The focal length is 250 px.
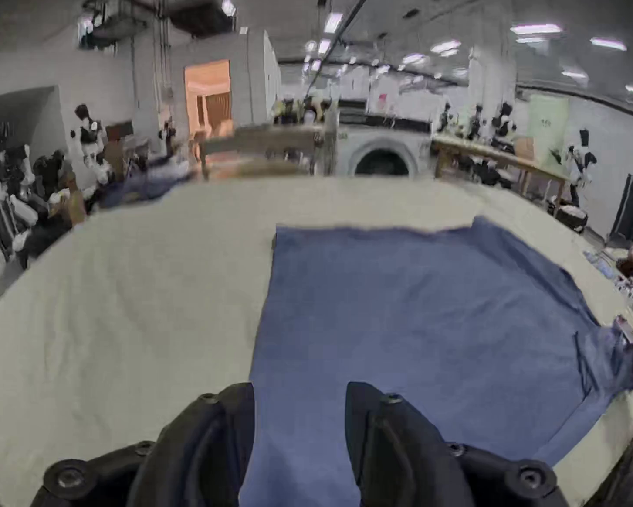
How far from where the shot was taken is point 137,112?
405.8 centimetres

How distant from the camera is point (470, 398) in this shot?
201 mm

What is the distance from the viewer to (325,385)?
0.226 m

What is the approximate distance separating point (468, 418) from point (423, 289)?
20.3 cm

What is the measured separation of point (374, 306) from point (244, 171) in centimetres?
167.7

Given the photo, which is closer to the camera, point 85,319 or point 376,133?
point 85,319

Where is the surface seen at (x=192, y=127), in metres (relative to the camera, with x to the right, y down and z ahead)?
(-3.050, -3.272, 5.291)

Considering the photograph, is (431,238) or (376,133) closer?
(431,238)

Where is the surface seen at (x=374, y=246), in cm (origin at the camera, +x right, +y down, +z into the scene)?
(10.5, -1.3, 44.5)

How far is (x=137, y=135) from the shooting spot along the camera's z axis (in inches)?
168.34

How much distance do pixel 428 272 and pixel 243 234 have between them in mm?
366

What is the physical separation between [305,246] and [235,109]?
20.241 feet

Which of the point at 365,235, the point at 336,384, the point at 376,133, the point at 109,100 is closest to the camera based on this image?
the point at 336,384

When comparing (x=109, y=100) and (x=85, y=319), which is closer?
(x=85, y=319)

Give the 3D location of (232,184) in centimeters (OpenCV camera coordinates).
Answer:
(-31.0, -26.4, 88.2)

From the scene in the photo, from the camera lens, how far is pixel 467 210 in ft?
2.284

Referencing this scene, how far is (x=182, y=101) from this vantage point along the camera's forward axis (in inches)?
187.81

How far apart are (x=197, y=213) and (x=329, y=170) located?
3.464ft

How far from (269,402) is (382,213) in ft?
1.760

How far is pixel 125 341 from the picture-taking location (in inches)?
9.66

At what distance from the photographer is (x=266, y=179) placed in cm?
94.1

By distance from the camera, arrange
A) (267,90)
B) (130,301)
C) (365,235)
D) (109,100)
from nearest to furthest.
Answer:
(130,301) → (365,235) → (109,100) → (267,90)

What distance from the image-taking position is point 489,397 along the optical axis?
0.649ft
